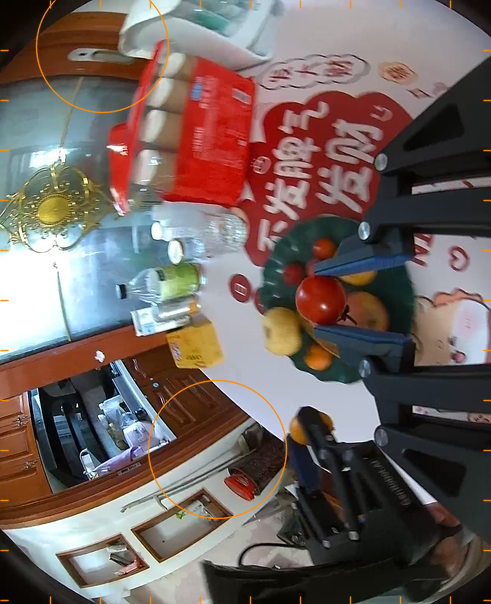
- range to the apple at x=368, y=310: 0.247 meters.
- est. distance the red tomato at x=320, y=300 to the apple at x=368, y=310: 0.166 meters.
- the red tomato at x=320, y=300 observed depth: 0.112 meters.
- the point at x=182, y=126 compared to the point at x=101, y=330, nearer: The point at x=182, y=126.
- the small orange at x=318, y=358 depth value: 0.326 meters.
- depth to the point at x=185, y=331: 0.544 meters.
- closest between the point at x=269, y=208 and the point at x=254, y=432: The point at x=269, y=208.
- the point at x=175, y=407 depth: 1.255 meters.
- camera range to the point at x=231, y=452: 1.288 meters.
